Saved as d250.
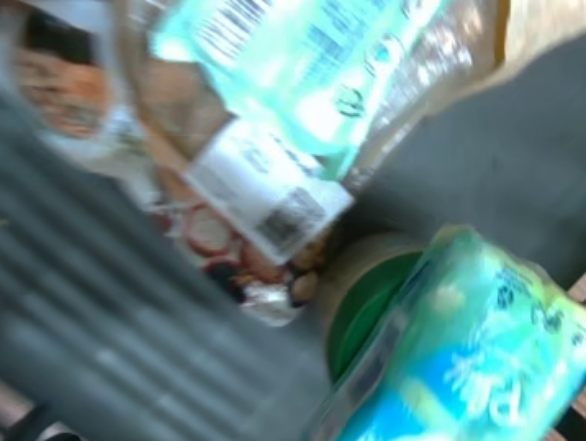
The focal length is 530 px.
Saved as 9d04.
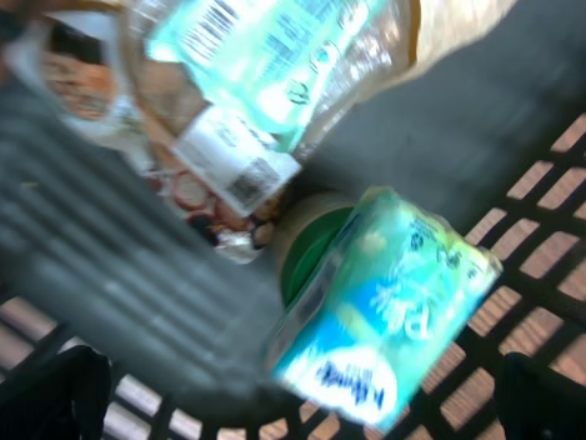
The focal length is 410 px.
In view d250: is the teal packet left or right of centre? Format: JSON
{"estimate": "right"}
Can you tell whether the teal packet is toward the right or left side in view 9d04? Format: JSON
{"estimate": "right"}
